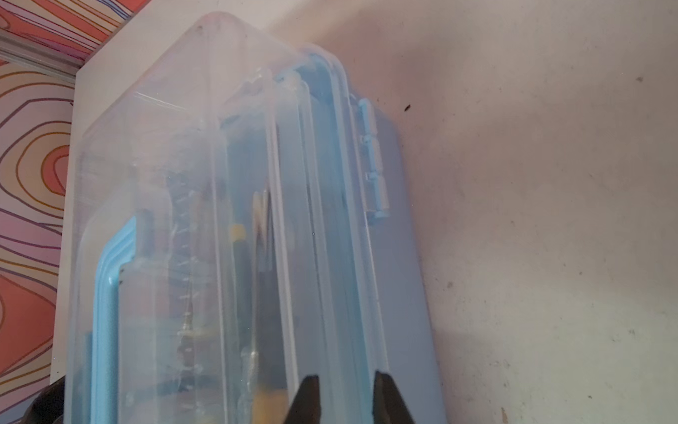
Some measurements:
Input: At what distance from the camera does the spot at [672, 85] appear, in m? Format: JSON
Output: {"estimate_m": 0.137}
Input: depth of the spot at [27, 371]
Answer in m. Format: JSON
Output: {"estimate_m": 0.584}
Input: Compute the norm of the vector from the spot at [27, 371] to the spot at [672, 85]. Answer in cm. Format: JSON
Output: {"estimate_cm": 86.4}
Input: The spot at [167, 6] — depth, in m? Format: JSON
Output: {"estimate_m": 0.426}
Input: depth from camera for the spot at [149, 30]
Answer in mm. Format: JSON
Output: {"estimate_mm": 447}
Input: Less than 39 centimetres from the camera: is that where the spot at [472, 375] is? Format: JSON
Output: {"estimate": true}
